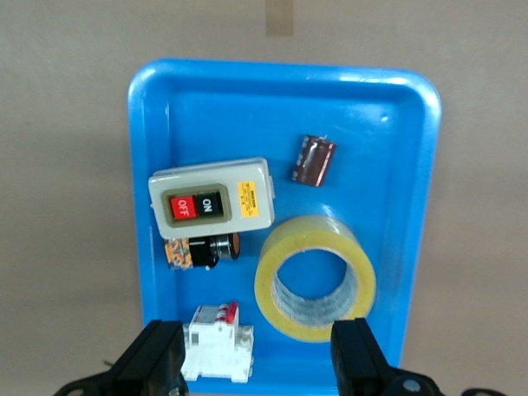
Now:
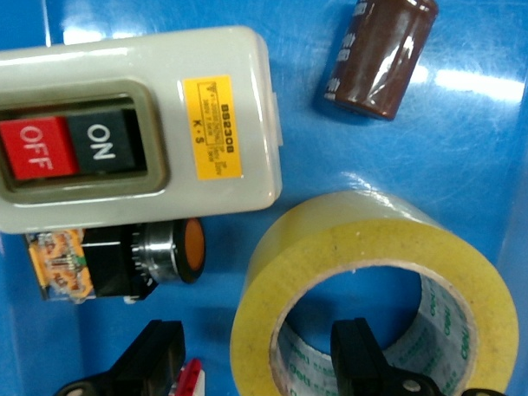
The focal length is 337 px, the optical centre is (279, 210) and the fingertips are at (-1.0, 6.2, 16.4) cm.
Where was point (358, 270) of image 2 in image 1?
[306, 251]
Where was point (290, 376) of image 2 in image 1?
[280, 301]
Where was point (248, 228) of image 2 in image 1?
[260, 235]
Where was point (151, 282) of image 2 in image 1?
[214, 260]
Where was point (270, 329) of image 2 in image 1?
[271, 277]
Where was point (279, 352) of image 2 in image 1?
[275, 288]
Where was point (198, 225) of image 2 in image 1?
[237, 235]
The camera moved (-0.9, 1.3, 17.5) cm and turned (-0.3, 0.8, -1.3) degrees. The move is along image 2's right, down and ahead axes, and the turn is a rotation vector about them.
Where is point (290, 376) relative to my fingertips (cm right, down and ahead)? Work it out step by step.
Same point in image 1: (280, 301)
Lens distortion: small
With the camera's turn undone = (280, 301) rotated by (0.3, -0.8, 1.3) degrees = (273, 299)
Shift in y = 299 − 376 = -77 px
Pixels from centre = 299 − 210 = 89 px
Depth = (focal length × move down − pixels from centre × move ahead) ÷ shift = (337 × 1.3 − 89 × 17.5) ÷ (-77) = (438.1 − 1557.5) ÷ (-77) = -1119.4 ÷ (-77) = 14.5 cm
Right of the camera = (x − centre x) × depth ÷ focal length = (290 − 279) × 14.5 ÷ 337 = 0.5 cm
Down from the camera = (y − centre y) × depth ÷ focal length = (376 − 210) × 14.5 ÷ 337 = 7.1 cm
Offset = (right, down, depth) − fingertips = (0.5, 7.1, 14.5) − (-1.0, 6.2, 16.4) = (1.5, 0.9, -1.9) cm
Would closing now pinch that exact spot? yes
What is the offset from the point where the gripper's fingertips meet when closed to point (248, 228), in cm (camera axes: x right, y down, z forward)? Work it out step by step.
Same point in image 1: (260, 235)
Lens distortion: small
With the camera's turn undone = (260, 235) rotated by (0.3, -0.8, 1.3) degrees = (255, 233)
Shift in x = 255 − 248 = 7 px, too small to triangulate
Estimated depth ≈ 16.3 cm
Right of the camera = (x − centre x) × depth ÷ focal length = (248 − 279) × 16.3 ÷ 337 = -1.5 cm
Down from the camera = (y − centre y) × depth ÷ focal length = (228 − 210) × 16.3 ÷ 337 = 0.9 cm
Offset = (right, down, depth) − fingertips = (-1.5, 0.9, 16.3) − (-1.0, 6.2, 16.4) = (-0.5, -5.3, -0.1) cm
Would closing now pinch that exact spot? no
